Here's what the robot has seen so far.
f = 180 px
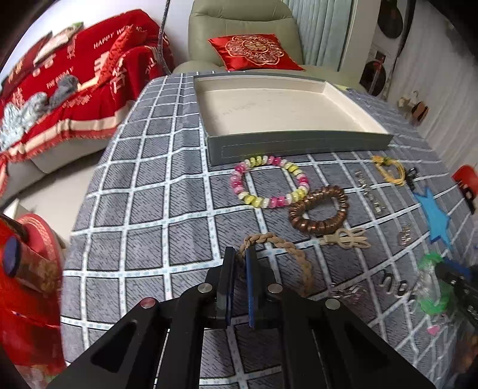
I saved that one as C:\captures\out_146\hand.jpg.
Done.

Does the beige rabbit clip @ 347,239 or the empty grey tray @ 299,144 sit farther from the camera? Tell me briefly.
The empty grey tray is deeper.
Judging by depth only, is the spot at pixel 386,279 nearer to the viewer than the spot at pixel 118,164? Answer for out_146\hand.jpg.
yes
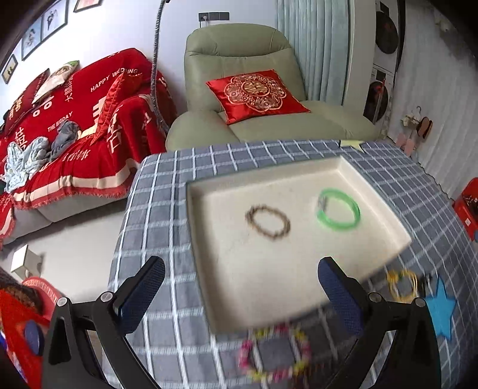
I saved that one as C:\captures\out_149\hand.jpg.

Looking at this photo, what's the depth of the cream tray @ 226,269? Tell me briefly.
Maybe 20.2cm.
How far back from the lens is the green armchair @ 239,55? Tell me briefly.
About 87.3cm from the camera.
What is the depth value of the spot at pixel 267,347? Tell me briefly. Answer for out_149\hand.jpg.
It's 14.3cm away.
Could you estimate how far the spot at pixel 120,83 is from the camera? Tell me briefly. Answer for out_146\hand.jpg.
Around 54.0cm.
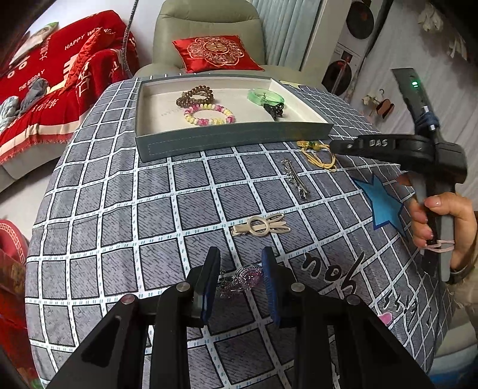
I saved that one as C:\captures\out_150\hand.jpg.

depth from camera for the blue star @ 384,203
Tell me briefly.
Looks like 22.4cm.
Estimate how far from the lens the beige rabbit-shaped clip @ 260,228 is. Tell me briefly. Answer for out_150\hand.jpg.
The depth is 16.0cm.
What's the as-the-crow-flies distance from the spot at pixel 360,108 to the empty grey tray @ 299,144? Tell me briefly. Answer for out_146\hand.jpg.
About 21.5cm, straight-line.
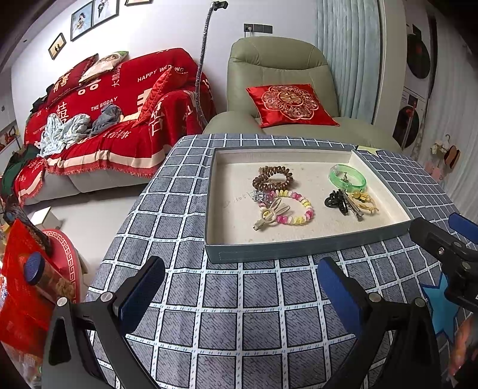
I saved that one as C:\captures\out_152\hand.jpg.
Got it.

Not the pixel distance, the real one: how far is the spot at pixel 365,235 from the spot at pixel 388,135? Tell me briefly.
Around 93.3cm, point to point.
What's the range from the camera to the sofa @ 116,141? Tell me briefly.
I'd estimate 80.7cm.
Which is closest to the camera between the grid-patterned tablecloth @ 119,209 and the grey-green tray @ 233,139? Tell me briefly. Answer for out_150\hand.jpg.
Closer: the grid-patterned tablecloth
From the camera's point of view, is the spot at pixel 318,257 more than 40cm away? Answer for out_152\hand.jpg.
no
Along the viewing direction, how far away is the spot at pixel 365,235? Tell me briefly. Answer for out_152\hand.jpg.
The camera is 17.9cm from the spot at pixel 365,235.
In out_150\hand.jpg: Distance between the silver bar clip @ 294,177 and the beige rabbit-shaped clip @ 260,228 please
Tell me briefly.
About 7.8cm apart.
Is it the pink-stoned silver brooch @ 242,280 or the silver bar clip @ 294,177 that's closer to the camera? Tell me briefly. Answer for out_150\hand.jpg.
The pink-stoned silver brooch sits closer.
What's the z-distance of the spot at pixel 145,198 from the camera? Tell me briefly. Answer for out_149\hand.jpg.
It's roughly 28.5cm from the lens.
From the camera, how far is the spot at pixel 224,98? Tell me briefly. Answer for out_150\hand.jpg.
I'd say 29.9cm.
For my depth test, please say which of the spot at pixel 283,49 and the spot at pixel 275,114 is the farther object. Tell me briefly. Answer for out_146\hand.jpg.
It would be the spot at pixel 283,49.
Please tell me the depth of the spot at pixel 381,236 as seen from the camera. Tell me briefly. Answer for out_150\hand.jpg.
Somewhere near 18.3cm.
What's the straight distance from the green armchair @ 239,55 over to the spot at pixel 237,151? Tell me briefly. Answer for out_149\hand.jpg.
Somewhere around 95.4cm.
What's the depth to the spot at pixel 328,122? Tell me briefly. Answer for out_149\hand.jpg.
Roughly 71.0cm.
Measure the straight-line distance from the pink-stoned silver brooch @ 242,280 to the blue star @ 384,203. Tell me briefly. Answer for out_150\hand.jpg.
The distance is about 24.8cm.
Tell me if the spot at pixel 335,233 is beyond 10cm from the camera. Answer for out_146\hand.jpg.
yes
